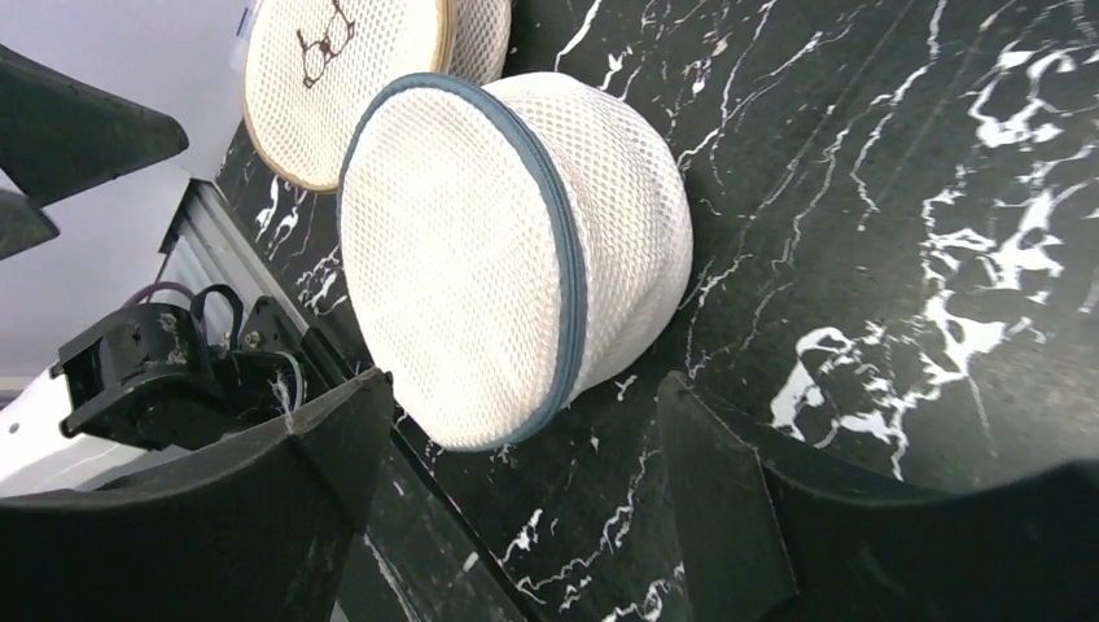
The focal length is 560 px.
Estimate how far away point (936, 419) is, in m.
0.22
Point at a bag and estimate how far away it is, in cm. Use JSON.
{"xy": [513, 197], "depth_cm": 19.2}
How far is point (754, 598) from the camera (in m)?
0.08
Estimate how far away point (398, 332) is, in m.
0.28
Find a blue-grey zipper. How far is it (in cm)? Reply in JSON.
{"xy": [498, 113], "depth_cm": 18.9}
